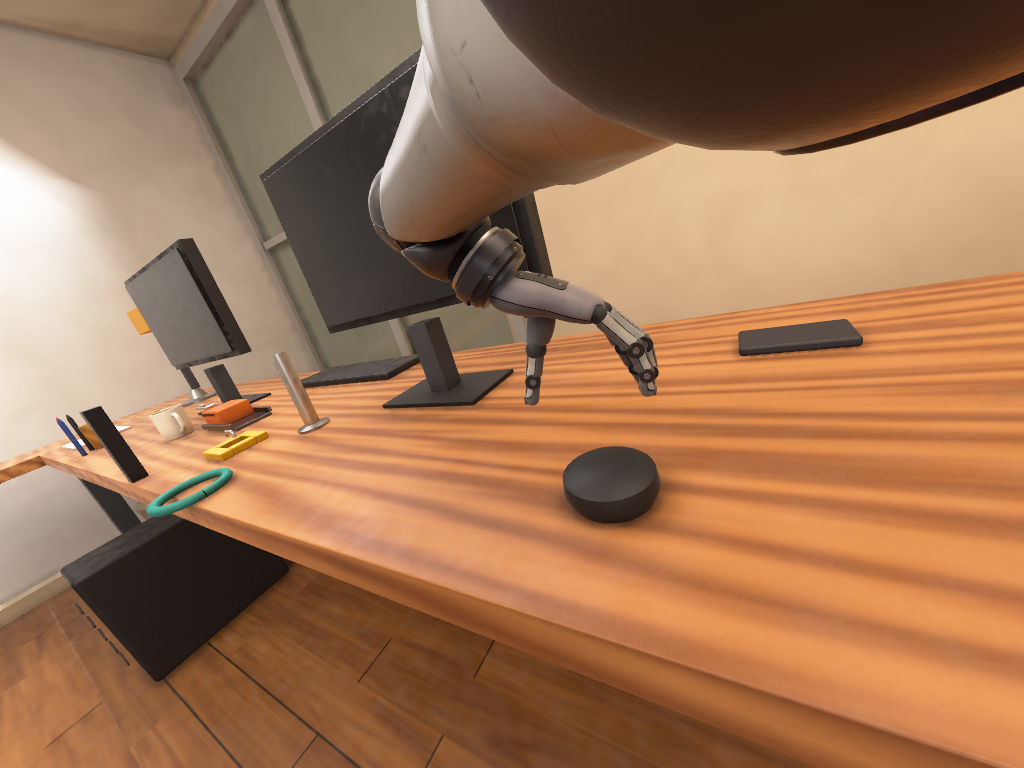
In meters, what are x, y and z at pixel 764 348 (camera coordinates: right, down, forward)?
(0.370, -0.052, 0.538)

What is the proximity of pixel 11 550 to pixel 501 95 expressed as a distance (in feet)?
10.847

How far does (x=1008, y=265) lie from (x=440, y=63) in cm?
192.8

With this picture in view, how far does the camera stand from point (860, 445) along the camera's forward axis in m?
0.322

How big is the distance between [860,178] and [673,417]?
4.720 feet

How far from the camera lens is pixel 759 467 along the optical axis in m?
0.331

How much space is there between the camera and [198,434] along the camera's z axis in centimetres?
110.6

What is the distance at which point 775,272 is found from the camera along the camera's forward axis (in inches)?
56.69

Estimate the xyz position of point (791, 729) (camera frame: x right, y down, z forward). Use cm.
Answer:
(14.2, 17.6, 18.7)

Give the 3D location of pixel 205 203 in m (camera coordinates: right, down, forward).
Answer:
(-2.245, -1.322, 2.691)

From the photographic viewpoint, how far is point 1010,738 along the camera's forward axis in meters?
0.149

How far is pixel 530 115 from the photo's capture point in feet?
0.246

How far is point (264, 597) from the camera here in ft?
4.915

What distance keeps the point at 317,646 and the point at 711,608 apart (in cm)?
143.5

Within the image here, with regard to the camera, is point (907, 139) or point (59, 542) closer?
point (907, 139)

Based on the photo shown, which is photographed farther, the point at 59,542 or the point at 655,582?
the point at 59,542

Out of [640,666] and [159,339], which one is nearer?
[640,666]

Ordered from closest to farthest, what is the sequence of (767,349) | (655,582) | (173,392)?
1. (655,582)
2. (767,349)
3. (173,392)

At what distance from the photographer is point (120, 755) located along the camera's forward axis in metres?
1.047

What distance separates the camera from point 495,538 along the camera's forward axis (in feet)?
1.114

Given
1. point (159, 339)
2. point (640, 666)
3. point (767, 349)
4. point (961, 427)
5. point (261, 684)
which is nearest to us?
point (640, 666)

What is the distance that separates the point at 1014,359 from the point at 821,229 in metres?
1.248

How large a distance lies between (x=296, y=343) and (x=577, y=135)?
11.933 feet
